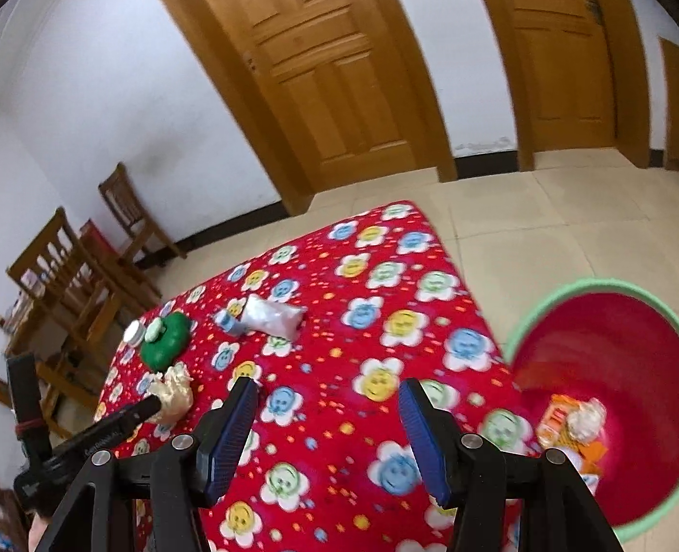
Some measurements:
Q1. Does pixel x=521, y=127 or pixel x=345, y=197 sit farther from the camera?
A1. pixel x=345, y=197

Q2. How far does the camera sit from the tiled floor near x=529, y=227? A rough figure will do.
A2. around 1.0m

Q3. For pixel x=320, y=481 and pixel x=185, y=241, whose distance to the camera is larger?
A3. pixel x=185, y=241

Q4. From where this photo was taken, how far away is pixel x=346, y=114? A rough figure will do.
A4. around 1.5m

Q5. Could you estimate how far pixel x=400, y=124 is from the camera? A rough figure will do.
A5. around 1.4m

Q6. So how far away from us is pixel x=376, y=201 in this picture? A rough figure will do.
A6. around 1.5m

